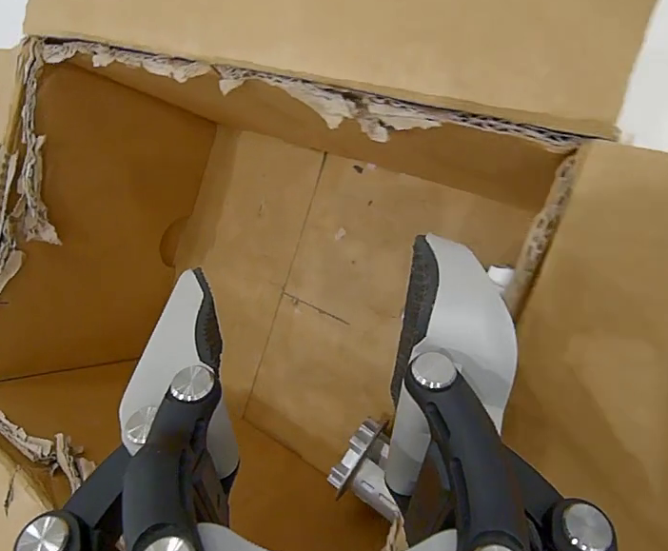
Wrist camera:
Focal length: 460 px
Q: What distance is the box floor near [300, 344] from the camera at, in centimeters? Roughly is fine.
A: 35
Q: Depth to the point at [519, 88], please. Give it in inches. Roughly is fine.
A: 5
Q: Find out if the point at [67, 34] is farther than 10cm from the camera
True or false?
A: True.
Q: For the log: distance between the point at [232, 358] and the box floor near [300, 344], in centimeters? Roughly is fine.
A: 7
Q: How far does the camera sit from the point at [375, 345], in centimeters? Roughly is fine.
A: 32
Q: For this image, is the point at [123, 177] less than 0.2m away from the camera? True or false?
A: False.
